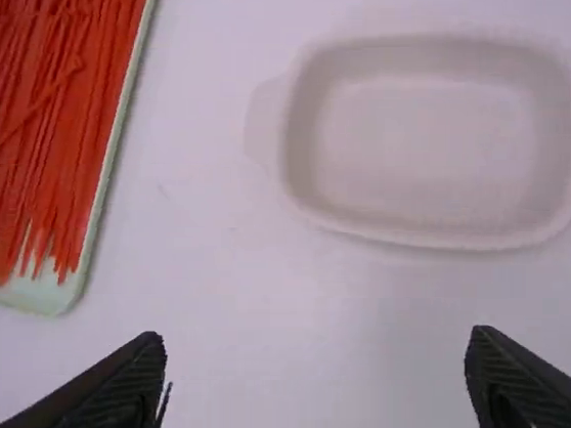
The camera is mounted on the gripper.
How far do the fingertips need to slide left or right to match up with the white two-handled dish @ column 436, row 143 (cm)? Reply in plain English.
The side-to-side move that centers the gripper on the white two-handled dish @ column 436, row 143 is 8.7 cm right.
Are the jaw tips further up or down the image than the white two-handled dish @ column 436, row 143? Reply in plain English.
The jaw tips are further down in the image.
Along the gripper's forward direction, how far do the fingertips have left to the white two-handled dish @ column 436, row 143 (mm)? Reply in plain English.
Along the gripper's pointing direction, the white two-handled dish @ column 436, row 143 lies ahead of the fingertips by 211 mm.
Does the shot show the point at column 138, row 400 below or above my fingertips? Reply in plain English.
The point at column 138, row 400 appears below the fingertips in the shot.
